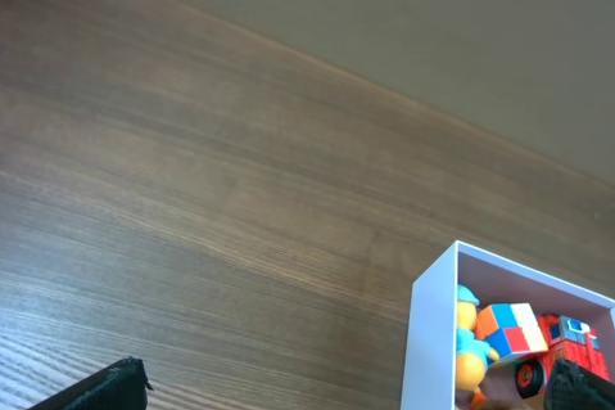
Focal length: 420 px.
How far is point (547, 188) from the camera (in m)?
0.642
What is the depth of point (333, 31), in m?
0.599
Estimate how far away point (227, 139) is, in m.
0.483
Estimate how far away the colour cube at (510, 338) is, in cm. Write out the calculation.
Actual size ≈ 5.5 cm
Endpoints: (499, 303), (517, 359)
Apparent size = √((517 - 499)² + (359 - 303)²) = 59 px
Distance from the camera = focal length · actual size / apparent size = 420 · 5.5 / 59 = 39.2 cm
